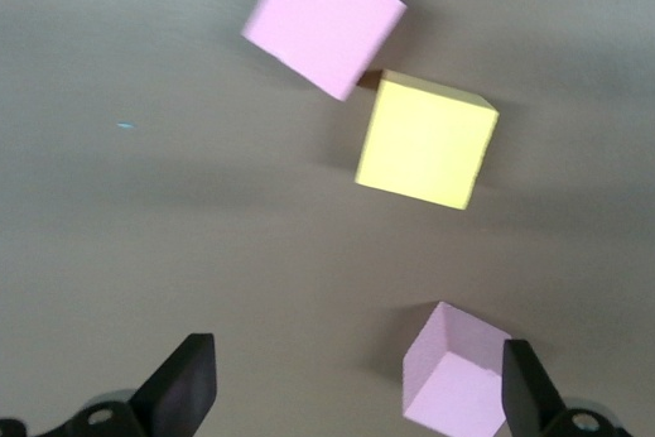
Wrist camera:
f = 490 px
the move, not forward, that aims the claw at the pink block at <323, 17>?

0.023 m to the left and 0.135 m up should do it.

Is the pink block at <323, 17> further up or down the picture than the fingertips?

In the picture, the pink block at <323, 17> appears further up.

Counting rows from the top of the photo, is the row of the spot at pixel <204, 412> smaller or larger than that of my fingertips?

The row number is larger for the spot at pixel <204, 412>.

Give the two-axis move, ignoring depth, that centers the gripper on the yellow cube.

Needs 0.032 m to the right and 0.077 m up to point at the yellow cube.

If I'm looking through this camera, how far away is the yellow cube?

0.266 m, roughly.

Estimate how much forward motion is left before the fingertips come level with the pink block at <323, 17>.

Estimated 0.092 m.

